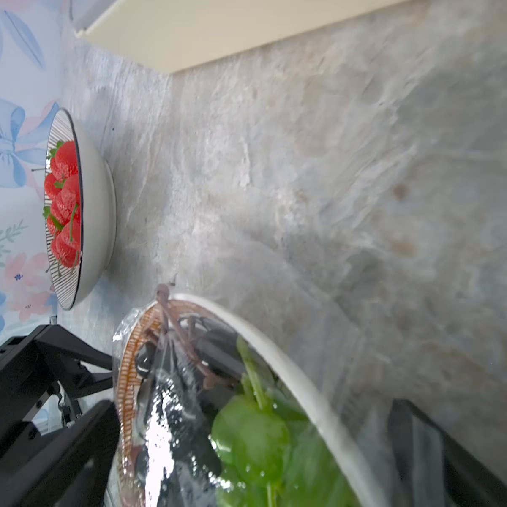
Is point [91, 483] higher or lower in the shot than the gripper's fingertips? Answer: Point [91, 483] is lower in the shot.
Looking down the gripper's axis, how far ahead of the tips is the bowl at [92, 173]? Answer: Approximately 19.2 cm.
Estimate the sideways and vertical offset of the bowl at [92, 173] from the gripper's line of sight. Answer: Just 15.1 cm left and 3.5 cm up.
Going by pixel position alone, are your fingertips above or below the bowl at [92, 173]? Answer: In the photo, the fingertips are below the bowl at [92, 173].
